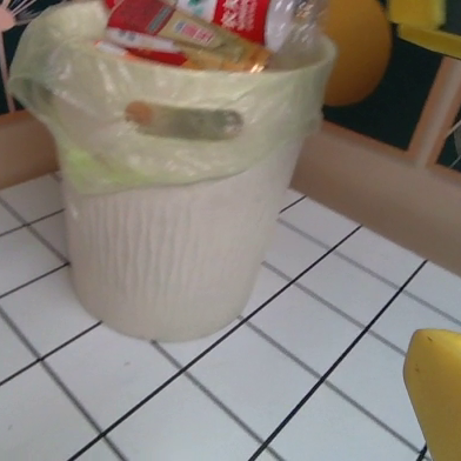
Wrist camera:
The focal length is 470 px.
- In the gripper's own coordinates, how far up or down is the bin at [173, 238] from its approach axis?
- 0.144m down
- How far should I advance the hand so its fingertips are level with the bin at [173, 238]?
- 0.260m
